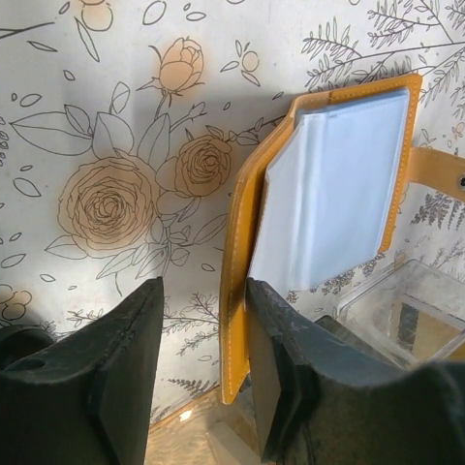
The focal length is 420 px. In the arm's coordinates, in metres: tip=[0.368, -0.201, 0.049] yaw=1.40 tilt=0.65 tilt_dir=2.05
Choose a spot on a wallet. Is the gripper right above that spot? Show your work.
Wallet: pixel (325, 174)
Where the gripper would land: (161, 244)
Error right in the picture ≈ 0.075 m
Error up in the picture ≈ 0.023 m
Picture right, in the arm's axes = (cos(yaw), sin(yaw)) = (cos(1.40), sin(1.40)) = (0.170, 0.985)
Picture up, in the arm's axes = (-sin(yaw), cos(yaw)) = (-0.985, 0.170)
Move = error right × picture right + error up × picture up = 0.075 × (0.170, 0.985) + 0.023 × (-0.985, 0.170) = (-0.010, 0.078) m
Goal = tip + move = (0.368, -0.201) + (-0.010, 0.078) = (0.358, -0.123) m
Distance to move = √((-0.010)² + 0.078²) = 0.079 m
Lined up (within 0.02 m)? 0.079 ≥ 0.02, so no
